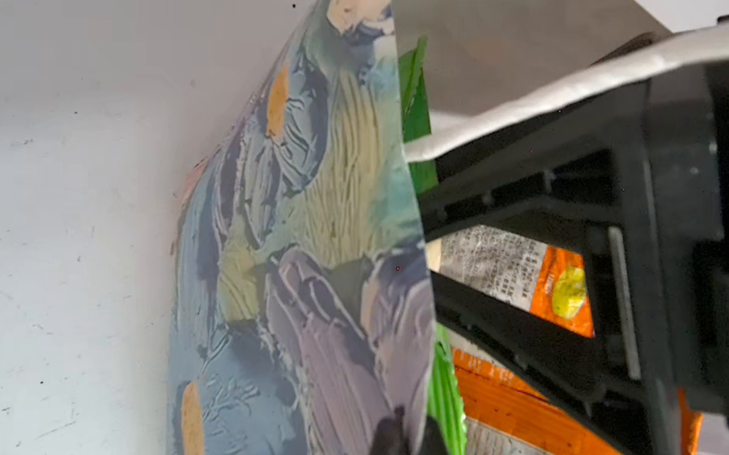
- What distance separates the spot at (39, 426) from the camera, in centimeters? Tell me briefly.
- Looking through the camera, the spot at (39, 426) is about 31.9cm away.
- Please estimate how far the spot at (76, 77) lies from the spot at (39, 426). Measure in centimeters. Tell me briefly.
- The segment joining the spot at (76, 77) and the spot at (39, 426) has a length of 19.5cm.
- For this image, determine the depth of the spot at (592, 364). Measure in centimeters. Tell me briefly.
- The camera is separated from the spot at (592, 364) by 11.1cm.
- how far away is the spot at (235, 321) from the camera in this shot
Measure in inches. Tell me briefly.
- The spot at (235, 321) has a depth from the camera of 6.4in.
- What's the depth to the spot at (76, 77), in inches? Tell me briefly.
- In this image, the depth of the spot at (76, 77) is roughly 13.5in.
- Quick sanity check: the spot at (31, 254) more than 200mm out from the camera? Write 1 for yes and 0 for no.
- 1
